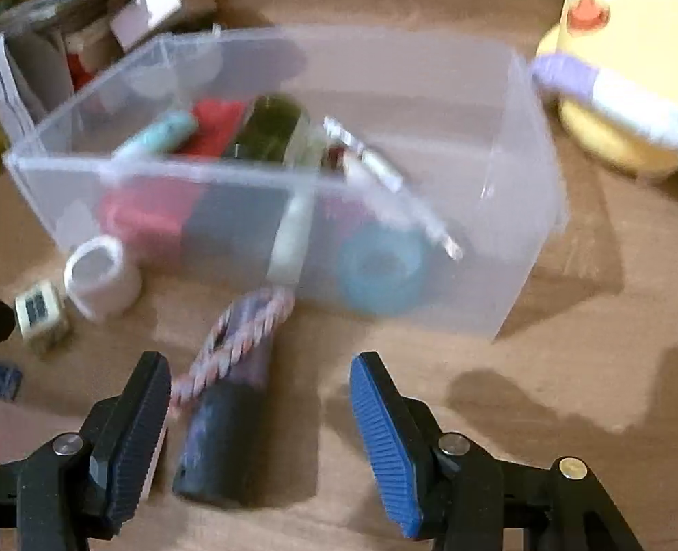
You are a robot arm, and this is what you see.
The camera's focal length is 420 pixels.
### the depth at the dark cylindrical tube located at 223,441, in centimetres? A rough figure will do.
13 centimetres

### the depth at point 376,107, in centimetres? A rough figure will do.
27 centimetres

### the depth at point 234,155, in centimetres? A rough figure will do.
21 centimetres

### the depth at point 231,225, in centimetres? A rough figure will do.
16 centimetres

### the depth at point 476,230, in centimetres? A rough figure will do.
13 centimetres

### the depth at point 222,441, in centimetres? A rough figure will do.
13 centimetres

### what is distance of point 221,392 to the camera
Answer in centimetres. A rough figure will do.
14 centimetres

